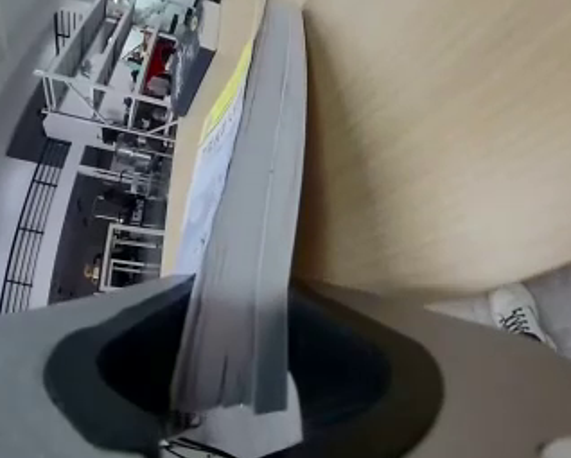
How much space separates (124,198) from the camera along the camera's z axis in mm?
5716

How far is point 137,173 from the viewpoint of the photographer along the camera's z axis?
5684 mm

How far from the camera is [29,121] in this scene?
18.999 ft

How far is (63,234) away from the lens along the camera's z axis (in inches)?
247.75

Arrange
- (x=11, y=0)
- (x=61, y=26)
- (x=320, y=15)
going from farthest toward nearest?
1. (x=61, y=26)
2. (x=11, y=0)
3. (x=320, y=15)

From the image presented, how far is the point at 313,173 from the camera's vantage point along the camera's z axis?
155 millimetres

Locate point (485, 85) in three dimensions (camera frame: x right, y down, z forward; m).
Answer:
(0.070, -0.043, 0.074)

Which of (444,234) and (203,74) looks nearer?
(444,234)

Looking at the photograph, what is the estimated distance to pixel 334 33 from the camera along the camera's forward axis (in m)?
0.14

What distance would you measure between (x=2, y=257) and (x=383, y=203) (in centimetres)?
873.4

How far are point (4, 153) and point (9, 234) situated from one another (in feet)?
8.26

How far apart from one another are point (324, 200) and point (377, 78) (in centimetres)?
6.8

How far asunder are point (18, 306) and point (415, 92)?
28.003 feet

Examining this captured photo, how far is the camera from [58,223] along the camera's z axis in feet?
20.00

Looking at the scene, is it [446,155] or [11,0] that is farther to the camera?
[11,0]

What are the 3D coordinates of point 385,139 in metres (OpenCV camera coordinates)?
(0.045, -0.037, 0.113)

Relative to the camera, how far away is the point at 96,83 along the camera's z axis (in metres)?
1.78

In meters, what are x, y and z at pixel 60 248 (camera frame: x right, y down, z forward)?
(-6.121, 0.938, 6.213)

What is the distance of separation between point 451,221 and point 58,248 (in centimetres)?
859.7

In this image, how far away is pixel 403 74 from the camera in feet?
0.34

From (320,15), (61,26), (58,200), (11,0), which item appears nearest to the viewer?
(320,15)

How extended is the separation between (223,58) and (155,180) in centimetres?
567.7

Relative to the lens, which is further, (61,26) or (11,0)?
(61,26)
